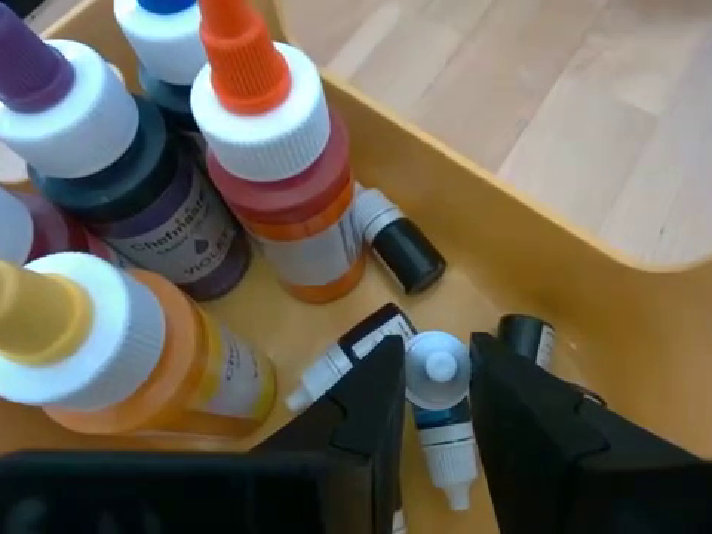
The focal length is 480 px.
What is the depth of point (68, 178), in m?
0.113
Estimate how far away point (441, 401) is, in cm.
11.0
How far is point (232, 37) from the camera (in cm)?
8.7
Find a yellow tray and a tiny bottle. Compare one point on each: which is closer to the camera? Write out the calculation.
Yellow tray: pixel (671, 321), depth ~ 13.7 cm
Tiny bottle: pixel (439, 401), depth ~ 11.0 cm
Depths: 11.0 < 13.7
Closer to the camera: tiny bottle
